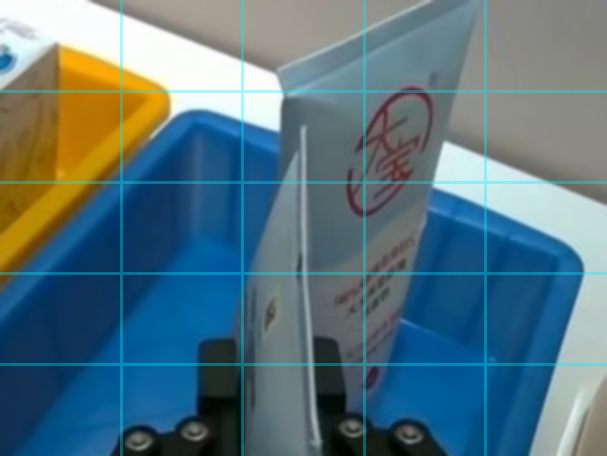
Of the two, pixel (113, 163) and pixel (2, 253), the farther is pixel (113, 163).
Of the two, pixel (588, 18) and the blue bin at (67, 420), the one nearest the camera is the blue bin at (67, 420).
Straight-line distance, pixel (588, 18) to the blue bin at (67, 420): 0.289 m.
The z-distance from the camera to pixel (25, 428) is 0.269 m.
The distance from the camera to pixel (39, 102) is 0.294 m.
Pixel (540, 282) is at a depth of 0.298 m.
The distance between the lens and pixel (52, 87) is 0.300 m.
